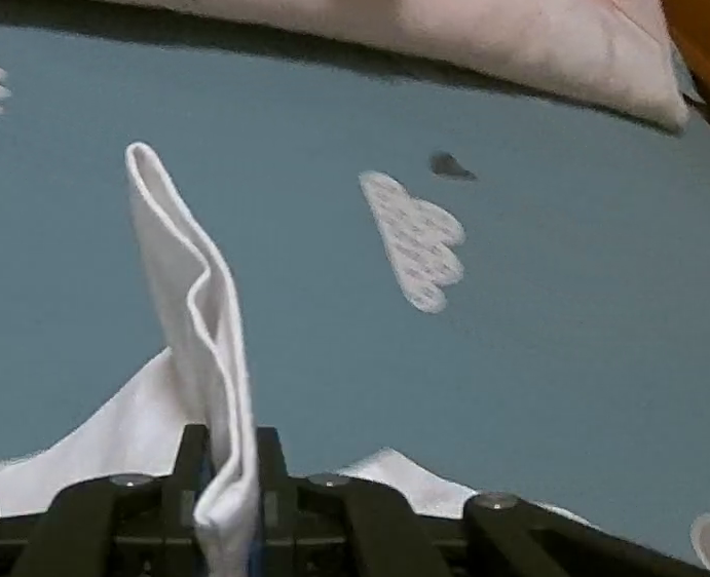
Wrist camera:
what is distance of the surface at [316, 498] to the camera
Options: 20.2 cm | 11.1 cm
11.1 cm
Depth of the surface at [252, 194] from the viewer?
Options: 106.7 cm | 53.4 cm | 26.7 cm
53.4 cm
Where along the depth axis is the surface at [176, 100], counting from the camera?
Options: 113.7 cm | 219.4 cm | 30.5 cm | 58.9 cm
58.9 cm
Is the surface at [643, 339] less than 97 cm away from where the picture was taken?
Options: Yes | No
Yes
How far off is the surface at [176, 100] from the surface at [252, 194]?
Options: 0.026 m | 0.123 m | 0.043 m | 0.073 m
0.123 m
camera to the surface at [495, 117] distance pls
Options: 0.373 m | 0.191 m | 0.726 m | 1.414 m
0.726 m
